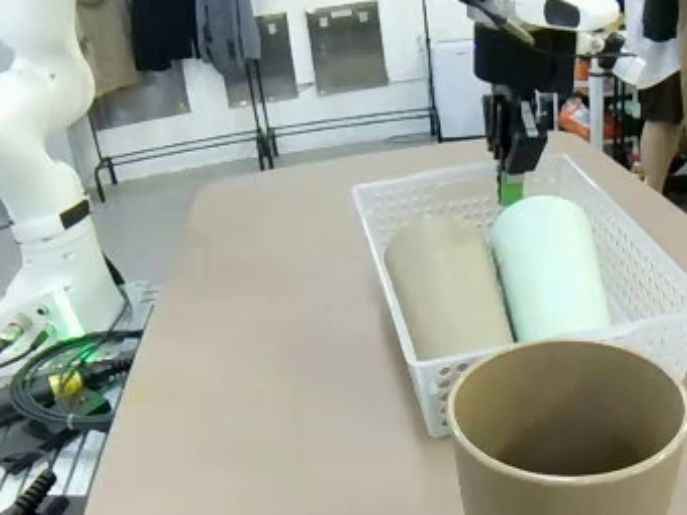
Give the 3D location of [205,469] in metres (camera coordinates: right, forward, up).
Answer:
(-0.098, 0.490, -0.145)

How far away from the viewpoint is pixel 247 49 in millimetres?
3792

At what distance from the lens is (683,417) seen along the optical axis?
0.226 m

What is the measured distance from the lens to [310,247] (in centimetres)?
81.8

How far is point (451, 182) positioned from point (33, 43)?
21.67 inches

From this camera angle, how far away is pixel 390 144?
13.695ft

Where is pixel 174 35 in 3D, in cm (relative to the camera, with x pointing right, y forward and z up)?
(-91.8, 378.3, 120.5)

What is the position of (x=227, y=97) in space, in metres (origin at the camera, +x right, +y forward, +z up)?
(-0.662, 4.062, 0.906)

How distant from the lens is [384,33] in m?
3.982

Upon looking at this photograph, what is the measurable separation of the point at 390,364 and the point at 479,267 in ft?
0.365

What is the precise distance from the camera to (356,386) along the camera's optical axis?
55.6 cm

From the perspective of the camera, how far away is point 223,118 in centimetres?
411.5

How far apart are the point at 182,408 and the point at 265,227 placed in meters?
0.371

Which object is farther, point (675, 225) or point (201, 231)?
point (201, 231)

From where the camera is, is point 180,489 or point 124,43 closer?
point 180,489

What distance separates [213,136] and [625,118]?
228.8 centimetres

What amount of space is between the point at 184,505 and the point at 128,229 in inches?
126.02

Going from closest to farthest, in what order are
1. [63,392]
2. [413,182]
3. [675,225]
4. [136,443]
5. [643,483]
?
1. [643,483]
2. [136,443]
3. [413,182]
4. [675,225]
5. [63,392]

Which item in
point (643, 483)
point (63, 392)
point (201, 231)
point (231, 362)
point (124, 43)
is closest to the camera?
point (643, 483)

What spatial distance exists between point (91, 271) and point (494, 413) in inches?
31.66

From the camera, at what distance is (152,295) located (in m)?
1.086

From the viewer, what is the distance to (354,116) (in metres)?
4.178

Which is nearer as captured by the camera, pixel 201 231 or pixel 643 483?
pixel 643 483
